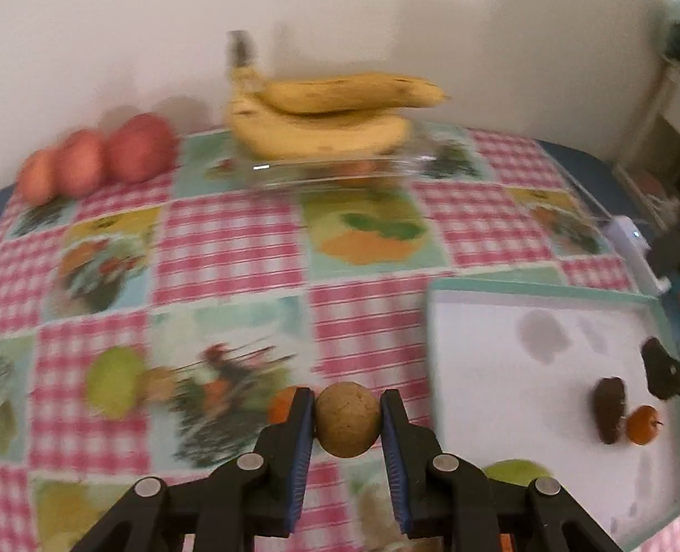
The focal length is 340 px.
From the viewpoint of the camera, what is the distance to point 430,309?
0.240 m

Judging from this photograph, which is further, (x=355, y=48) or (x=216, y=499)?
(x=355, y=48)

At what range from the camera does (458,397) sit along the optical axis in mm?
217

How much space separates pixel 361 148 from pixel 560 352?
247 mm

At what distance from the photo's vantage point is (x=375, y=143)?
285 millimetres

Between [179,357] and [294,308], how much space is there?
93 mm

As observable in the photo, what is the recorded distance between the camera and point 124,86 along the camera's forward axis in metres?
0.309

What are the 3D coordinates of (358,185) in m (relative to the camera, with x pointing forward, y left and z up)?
(0.327, -0.018, 0.089)

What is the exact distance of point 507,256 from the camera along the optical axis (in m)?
0.292

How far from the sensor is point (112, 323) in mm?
226

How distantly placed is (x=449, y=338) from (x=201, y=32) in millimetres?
408

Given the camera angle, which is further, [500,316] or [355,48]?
[355,48]

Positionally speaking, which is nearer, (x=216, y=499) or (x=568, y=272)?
(x=216, y=499)

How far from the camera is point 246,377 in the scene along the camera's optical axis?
0.218 meters

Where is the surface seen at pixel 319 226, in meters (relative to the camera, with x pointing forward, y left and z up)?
(0.294, 0.018, 0.043)

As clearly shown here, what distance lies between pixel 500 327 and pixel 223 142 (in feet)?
1.172

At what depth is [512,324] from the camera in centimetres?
25.2

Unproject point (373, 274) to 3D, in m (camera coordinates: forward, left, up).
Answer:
(0.267, -0.026, 0.001)

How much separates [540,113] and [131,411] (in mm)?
637

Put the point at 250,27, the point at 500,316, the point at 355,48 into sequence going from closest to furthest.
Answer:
1. the point at 500,316
2. the point at 250,27
3. the point at 355,48

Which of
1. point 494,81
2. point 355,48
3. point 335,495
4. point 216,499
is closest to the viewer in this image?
point 216,499

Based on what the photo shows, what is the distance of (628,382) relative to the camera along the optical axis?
230mm

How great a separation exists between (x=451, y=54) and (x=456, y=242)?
271 mm
